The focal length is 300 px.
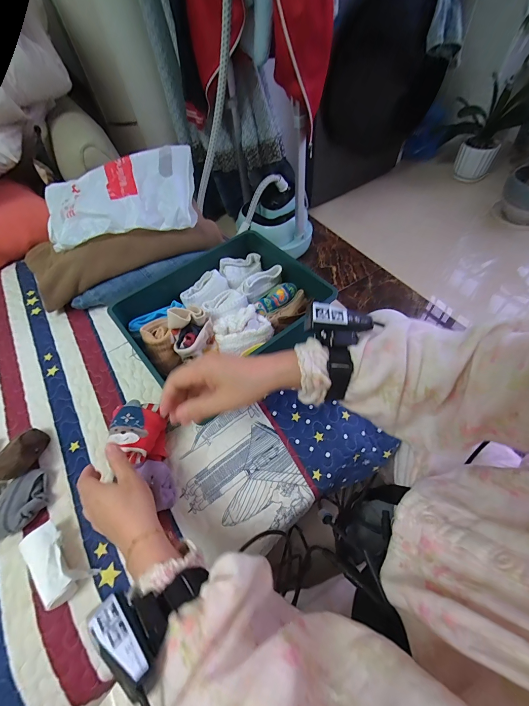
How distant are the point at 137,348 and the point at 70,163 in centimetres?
75.8

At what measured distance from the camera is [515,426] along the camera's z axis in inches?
10.31

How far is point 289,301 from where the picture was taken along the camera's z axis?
536 millimetres

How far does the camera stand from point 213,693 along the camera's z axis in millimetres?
206

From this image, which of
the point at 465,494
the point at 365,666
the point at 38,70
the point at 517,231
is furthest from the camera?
the point at 517,231

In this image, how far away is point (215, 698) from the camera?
0.204 meters

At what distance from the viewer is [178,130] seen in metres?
1.223

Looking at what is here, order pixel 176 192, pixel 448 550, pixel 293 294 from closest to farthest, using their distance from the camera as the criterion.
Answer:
1. pixel 448 550
2. pixel 293 294
3. pixel 176 192

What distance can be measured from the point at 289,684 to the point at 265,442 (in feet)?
0.892

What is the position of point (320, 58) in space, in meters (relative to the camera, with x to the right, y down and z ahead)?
(0.139, -0.732, 0.750)

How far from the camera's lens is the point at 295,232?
1.277m

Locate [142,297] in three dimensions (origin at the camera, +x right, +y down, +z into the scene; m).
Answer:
(-0.210, -0.095, 0.521)

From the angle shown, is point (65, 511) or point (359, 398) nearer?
point (359, 398)

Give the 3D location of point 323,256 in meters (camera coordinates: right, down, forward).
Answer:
(0.268, -0.441, 1.380)

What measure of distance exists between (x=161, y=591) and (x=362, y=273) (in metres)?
1.303

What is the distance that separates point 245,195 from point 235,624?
4.839 feet

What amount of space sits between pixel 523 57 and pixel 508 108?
0.707ft

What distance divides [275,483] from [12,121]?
114.2 centimetres

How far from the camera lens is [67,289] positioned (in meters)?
0.610

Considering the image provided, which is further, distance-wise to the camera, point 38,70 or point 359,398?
point 38,70

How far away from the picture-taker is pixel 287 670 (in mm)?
219

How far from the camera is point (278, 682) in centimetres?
21.4

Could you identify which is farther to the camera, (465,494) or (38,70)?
(38,70)
